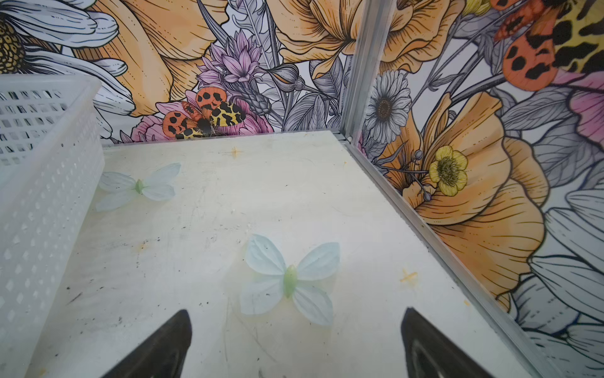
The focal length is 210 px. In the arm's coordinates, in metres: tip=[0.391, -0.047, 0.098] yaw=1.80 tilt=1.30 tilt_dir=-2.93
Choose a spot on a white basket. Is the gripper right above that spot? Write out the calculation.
White basket: pixel (51, 155)
Spot straight below the gripper: (288, 371)
Offset right in the picture ≈ -0.203 m
Offset up in the picture ≈ 0.119 m
Picture right, in the arm's axes = (cos(yaw), sin(yaw)) = (cos(1.80), sin(1.80)) = (-0.227, 0.974)
Picture up, in the arm's axes = (-sin(yaw), cos(yaw)) = (-0.974, -0.227)
Move = offset right × picture right + offset up × picture up = -0.203 × (-0.227, 0.974) + 0.119 × (-0.974, -0.227) = (-0.070, -0.225) m
Goal = tip + move = (0.391, -0.047) + (-0.070, -0.225) = (0.321, -0.272) m
Length of the move = √((-0.070)² + (-0.225)²) = 0.236 m
Lined up (within 0.02 m)? 0.236 ≥ 0.02, so no
